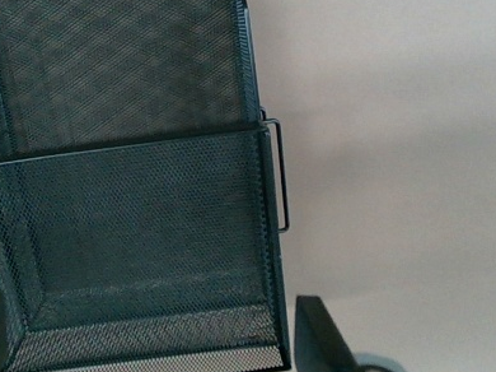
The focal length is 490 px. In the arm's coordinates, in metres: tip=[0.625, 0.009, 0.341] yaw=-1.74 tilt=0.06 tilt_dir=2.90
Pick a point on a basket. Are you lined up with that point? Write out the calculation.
Basket: at (106, 184)
Spot straight below the gripper: (174, 128)
Gap right in the picture: about -0.072 m
Gap up in the picture: about -0.057 m
Picture right, in the arm's axes = (cos(yaw), sin(yaw)) = (cos(-1.74), sin(-1.74)) = (-0.168, -0.986)
Picture up, in the arm's axes = (-sin(yaw), cos(yaw)) = (0.986, -0.168)
Move = gap right * picture right + gap up * picture up = -0.072 * (-0.168, -0.986) + (-0.057) * (0.986, -0.168) = (-0.044, 0.081) m
New position = tip + move = (0.625, 0.009) + (-0.044, 0.081) = (0.581, 0.090) m
Distance to move = sqrt((-0.044)^2 + 0.081^2) = 0.092 m
Lined up (within 0.02 m)? 0.092 >= 0.02, so no
